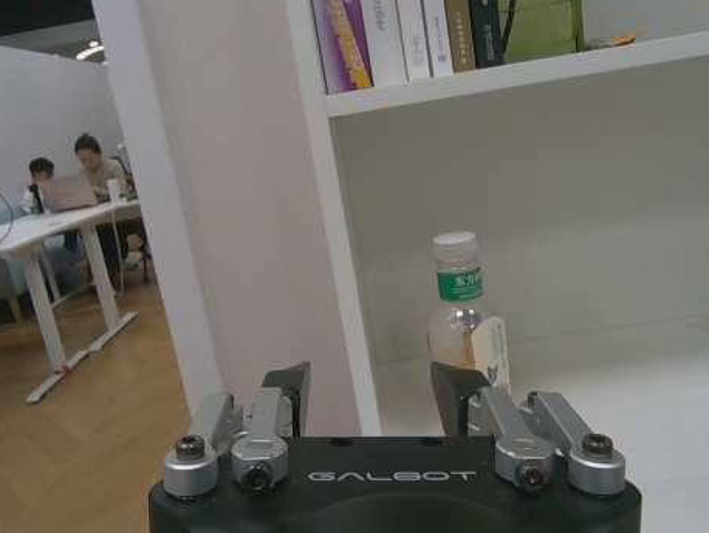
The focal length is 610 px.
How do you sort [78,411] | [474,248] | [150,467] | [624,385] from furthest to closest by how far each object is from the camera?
[78,411], [150,467], [624,385], [474,248]

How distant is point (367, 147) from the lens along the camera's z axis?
740mm

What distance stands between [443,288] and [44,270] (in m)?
4.597

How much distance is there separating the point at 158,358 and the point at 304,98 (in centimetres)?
286.6

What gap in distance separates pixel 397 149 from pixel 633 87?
29.0 centimetres

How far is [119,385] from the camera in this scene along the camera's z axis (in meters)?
2.862

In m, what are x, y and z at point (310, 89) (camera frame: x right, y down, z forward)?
(-0.036, -0.144, 0.488)

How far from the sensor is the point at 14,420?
8.797 ft

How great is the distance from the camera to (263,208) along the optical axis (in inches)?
30.28

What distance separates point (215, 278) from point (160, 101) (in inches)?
9.15

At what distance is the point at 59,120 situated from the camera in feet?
18.290

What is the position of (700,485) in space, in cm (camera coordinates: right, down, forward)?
(26.8, 17.0, 48.2)

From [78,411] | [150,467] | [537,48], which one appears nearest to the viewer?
[537,48]

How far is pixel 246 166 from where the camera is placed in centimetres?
75.5

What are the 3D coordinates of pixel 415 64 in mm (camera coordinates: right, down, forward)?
(54, -180, 538)

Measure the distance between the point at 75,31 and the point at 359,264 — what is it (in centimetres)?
580.0

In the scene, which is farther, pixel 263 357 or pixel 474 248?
pixel 263 357

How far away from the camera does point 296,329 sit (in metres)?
0.812

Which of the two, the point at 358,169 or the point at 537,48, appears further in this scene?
the point at 358,169

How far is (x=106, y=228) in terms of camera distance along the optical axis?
457.4cm

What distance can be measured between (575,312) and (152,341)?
2982 millimetres

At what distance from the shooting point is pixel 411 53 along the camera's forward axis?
1.758 feet

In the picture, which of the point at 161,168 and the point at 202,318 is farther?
the point at 202,318
